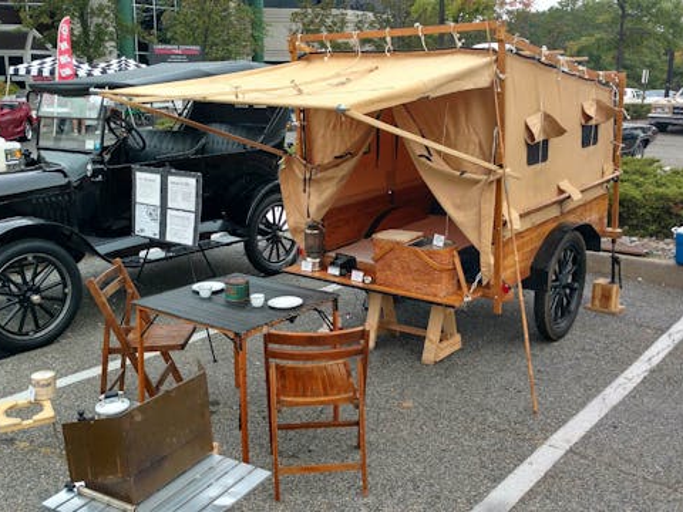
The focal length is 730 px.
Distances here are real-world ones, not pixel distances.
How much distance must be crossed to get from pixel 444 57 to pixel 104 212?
3663 mm

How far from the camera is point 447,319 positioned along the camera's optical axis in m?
5.57

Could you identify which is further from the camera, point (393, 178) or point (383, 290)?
point (393, 178)

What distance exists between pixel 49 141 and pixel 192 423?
4.91 meters

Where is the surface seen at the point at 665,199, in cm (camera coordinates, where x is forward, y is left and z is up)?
(846, -371, 64)

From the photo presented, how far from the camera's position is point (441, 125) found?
16.8 feet

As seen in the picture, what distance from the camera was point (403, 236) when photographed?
5.35 meters

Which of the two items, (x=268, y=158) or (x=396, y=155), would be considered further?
(x=268, y=158)

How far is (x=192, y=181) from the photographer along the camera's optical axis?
6402 mm

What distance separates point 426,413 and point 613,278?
2860mm

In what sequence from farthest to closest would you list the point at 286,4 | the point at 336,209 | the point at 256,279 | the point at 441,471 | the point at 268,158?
1. the point at 286,4
2. the point at 268,158
3. the point at 336,209
4. the point at 256,279
5. the point at 441,471

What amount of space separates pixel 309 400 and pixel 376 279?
6.01ft

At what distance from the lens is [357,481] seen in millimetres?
3837

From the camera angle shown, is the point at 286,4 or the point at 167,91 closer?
the point at 167,91

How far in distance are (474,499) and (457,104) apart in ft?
8.61

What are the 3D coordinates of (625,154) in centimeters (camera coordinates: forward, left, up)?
(1435, -553, 198)

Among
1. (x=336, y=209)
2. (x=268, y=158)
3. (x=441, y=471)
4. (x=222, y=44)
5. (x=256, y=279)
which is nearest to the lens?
(x=441, y=471)

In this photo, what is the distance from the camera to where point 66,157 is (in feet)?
22.7

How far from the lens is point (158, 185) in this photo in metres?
6.58

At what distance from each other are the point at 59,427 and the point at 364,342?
7.11 feet

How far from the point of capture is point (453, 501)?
3.66 meters

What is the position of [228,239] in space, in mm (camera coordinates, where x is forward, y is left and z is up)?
(7375, 1149, 166)

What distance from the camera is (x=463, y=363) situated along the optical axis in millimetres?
5447
